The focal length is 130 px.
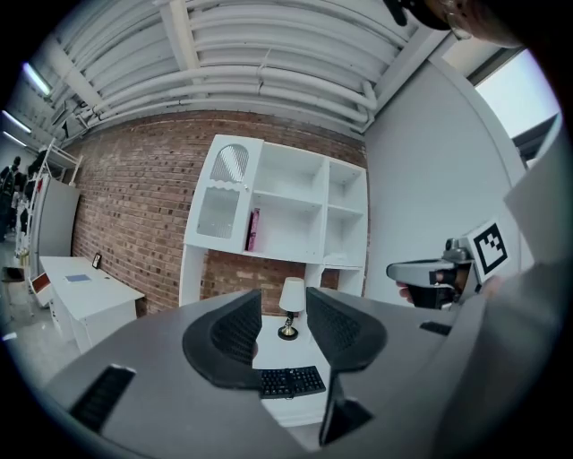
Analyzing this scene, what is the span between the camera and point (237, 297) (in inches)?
3.76

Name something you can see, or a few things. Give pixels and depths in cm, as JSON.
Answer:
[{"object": "book", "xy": [254, 230], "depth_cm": 72.8}]

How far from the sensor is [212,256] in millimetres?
869

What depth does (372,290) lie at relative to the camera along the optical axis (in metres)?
0.971

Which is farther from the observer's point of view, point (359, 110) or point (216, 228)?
point (359, 110)

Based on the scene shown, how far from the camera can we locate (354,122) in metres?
1.058

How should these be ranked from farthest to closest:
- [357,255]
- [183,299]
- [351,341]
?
[357,255] → [183,299] → [351,341]

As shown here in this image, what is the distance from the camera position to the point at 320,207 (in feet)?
2.455

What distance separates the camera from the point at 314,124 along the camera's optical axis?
118.6 centimetres

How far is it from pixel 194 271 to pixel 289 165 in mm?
919

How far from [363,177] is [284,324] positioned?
1.139 metres

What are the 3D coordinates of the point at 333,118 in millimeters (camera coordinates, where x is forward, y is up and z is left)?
(1034, 1026, -442)

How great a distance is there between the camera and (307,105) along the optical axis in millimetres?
969

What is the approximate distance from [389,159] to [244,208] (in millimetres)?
1264

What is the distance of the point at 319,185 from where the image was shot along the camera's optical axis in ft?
2.706

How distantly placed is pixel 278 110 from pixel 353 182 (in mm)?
1002

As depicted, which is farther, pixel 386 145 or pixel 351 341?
pixel 386 145

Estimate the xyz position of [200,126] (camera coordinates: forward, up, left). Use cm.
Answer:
(97.0, 95.1, 81.7)
